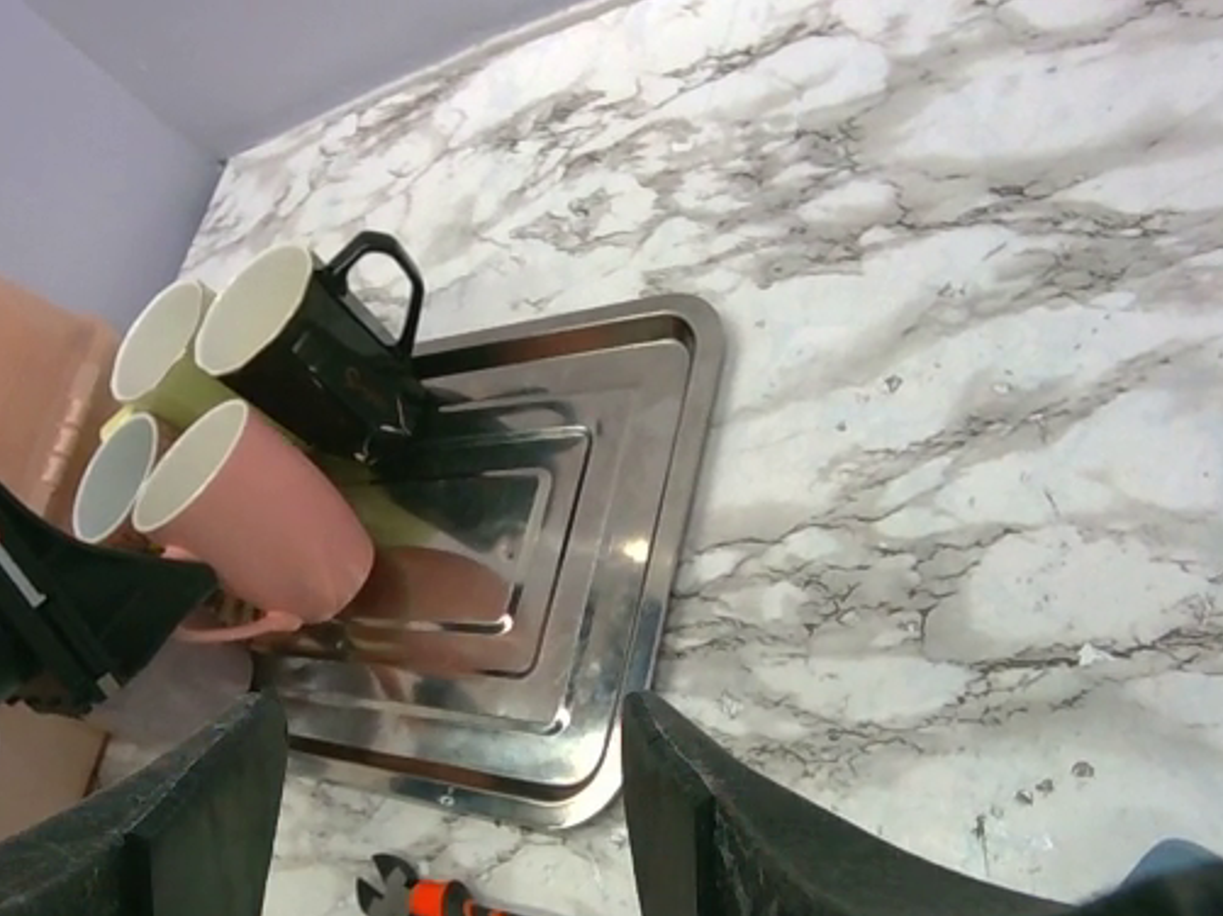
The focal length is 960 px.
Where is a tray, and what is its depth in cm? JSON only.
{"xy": [464, 690], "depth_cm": 46.0}
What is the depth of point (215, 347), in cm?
50.1
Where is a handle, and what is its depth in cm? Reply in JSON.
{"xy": [371, 242], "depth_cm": 47.7}
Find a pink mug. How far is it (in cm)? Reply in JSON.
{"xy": [237, 498], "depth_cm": 45.9}
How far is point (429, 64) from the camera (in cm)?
71.5
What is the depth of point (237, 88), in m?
0.81
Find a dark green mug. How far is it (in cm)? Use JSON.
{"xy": [286, 337], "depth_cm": 47.0}
